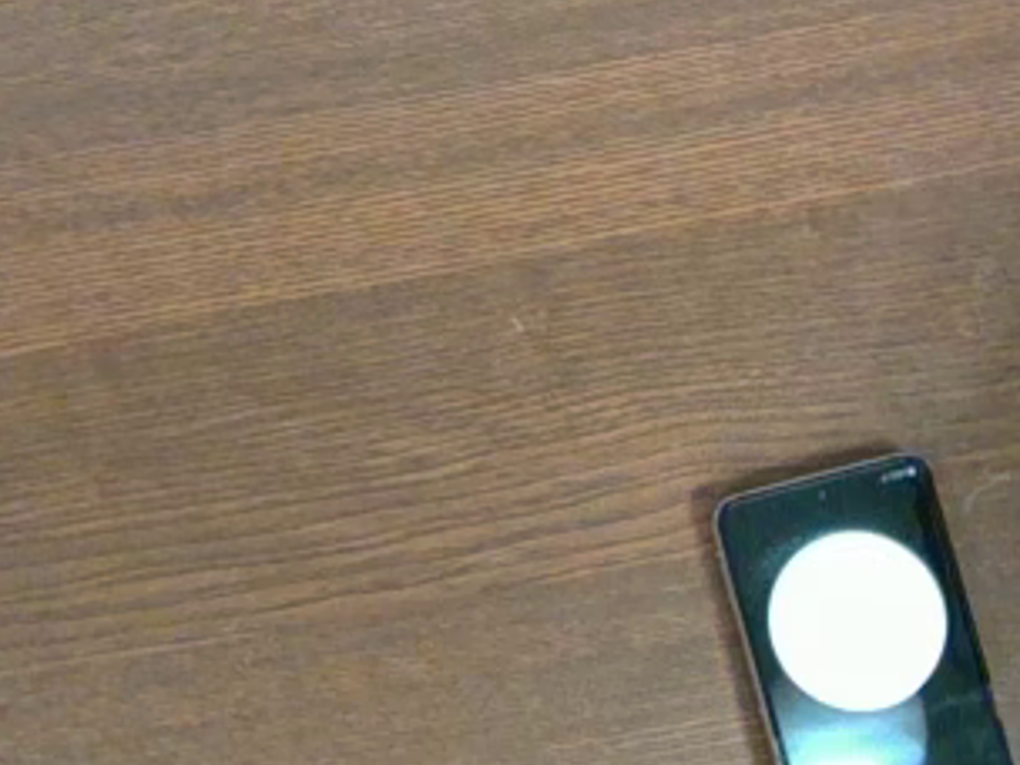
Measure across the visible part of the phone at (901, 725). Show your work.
Actual size ≈ 6.9 cm
Opposite edges: (781, 758), (991, 701)
Size in pixels = √((991 - 781)² + (758 - 701)²) = 218 px
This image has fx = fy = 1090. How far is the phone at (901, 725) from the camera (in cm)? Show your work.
Distance = focal length × actual size / size in pixels = 1090 × 6.9 / 218 = 34.5 cm
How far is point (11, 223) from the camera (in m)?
0.362
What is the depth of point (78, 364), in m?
0.359
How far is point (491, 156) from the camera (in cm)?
36.2
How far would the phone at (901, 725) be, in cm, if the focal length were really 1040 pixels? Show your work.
Distance = focal length × actual size / size in pixels = 1040 × 6.9 / 218 = 32.9 cm
